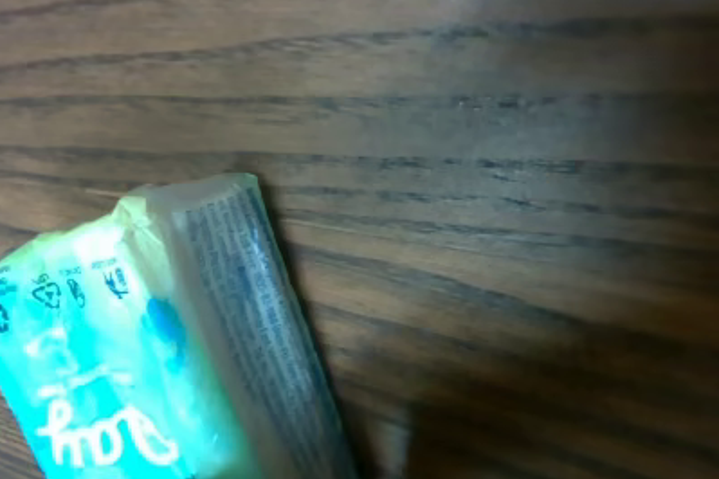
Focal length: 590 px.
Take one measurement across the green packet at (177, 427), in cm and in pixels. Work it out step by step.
Real size ≈ 5.0 cm
Opposite edges: (46, 473), (323, 376)
Size in pixels = √((323 − 46)² + (473 − 376)²) = 293 px
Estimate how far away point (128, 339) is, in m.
0.081
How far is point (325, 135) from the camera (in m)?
0.087
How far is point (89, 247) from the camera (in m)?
0.078
